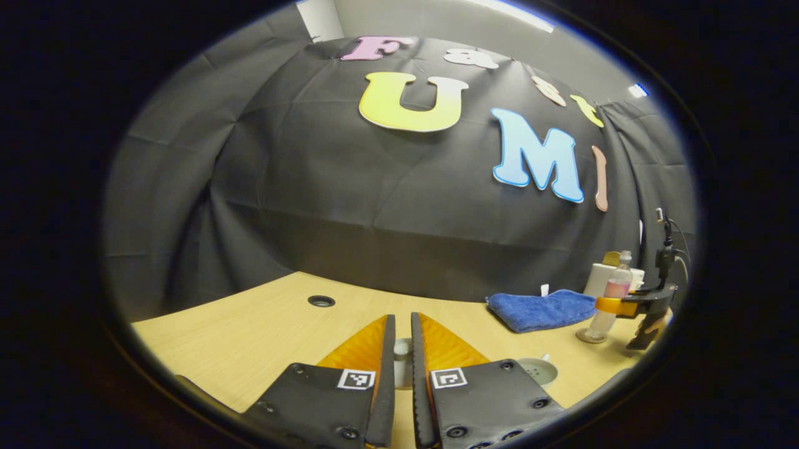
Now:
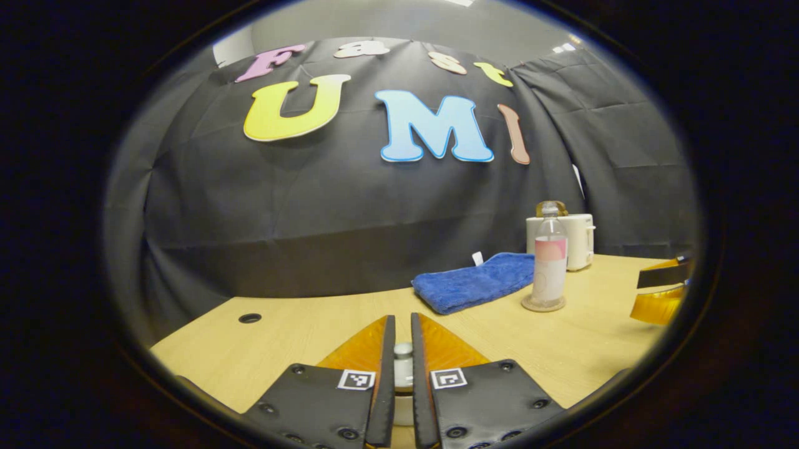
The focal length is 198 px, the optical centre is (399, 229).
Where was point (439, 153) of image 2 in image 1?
[542, 185]
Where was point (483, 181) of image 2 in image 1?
[569, 219]
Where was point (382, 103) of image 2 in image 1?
[497, 121]
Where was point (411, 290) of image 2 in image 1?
[484, 306]
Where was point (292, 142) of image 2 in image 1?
[410, 136]
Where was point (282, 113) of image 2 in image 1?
[402, 104]
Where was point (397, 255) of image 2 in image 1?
[483, 271]
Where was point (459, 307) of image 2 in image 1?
[531, 328]
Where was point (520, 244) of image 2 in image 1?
[579, 286]
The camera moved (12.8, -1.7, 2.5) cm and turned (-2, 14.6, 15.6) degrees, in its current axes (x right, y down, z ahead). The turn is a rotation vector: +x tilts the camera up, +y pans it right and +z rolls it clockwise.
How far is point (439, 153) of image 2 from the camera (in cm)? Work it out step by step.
Match in image 1: (542, 185)
Lens distortion: too large to triangulate
Depth by eye: about 53.9 cm
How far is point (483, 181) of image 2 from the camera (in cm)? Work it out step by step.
Match in image 1: (569, 219)
Lens distortion: too large to triangulate
Depth by eye: about 57.4 cm
